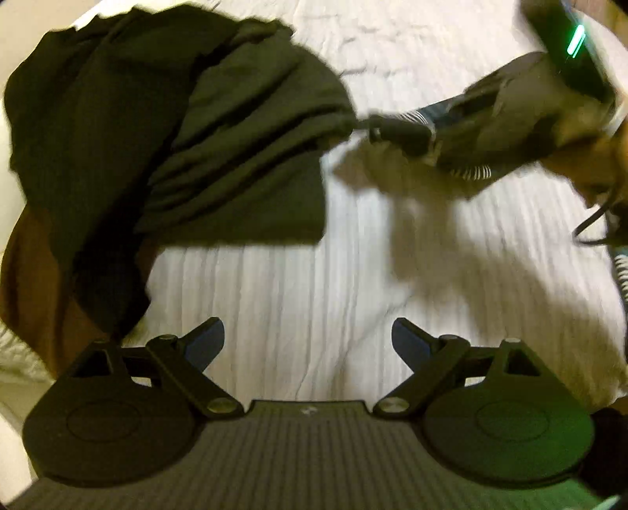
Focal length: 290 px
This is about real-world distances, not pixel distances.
dist pixel (284, 253) to pixel (455, 319): 16.9 centimeters
point-to-point distance pixel (386, 52)–pixel (529, 207): 34.8 centimeters
camera range to pixel (455, 319): 24.3 centimeters
